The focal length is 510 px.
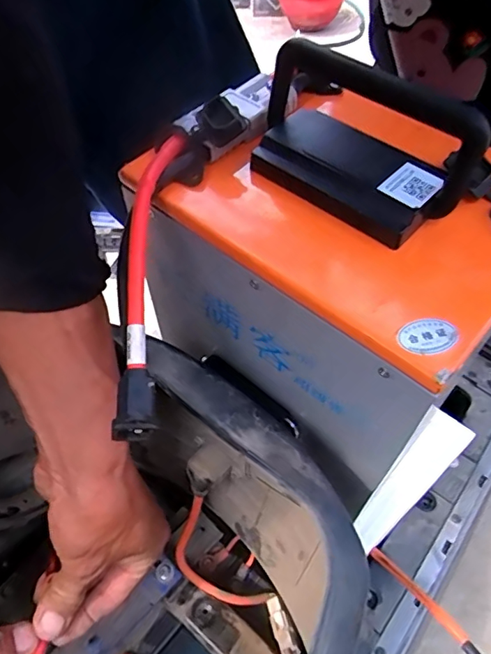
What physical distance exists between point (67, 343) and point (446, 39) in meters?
0.331

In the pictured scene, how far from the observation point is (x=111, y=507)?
299 mm

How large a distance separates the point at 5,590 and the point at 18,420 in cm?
17.4

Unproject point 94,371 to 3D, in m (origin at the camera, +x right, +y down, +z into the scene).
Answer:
(-0.084, 0.025, 0.282)

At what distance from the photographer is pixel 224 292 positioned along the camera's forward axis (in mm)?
316

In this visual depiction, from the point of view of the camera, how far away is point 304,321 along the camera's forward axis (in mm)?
274

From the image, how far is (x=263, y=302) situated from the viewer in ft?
0.953

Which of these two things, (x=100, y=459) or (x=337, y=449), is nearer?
(x=100, y=459)

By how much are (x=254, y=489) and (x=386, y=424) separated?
0.137m

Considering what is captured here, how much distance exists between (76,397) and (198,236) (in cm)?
11.4

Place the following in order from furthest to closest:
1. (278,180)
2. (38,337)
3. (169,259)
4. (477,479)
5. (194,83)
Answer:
(477,479)
(194,83)
(169,259)
(278,180)
(38,337)

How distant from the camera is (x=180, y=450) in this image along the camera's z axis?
437 millimetres

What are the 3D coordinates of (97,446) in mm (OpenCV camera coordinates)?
(-84, 68, 288)

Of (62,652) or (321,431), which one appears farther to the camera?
(62,652)

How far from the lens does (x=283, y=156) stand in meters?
0.296

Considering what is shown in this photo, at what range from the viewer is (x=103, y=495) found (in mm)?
293

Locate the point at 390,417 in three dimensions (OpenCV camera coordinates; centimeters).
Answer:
(8.0, 5.0, 28.1)

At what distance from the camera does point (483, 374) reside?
0.618m

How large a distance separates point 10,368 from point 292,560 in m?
0.244

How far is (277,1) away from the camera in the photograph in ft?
5.455

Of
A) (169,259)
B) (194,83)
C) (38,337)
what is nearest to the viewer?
(38,337)

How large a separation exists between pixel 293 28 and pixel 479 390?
58.40 inches

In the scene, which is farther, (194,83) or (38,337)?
(194,83)
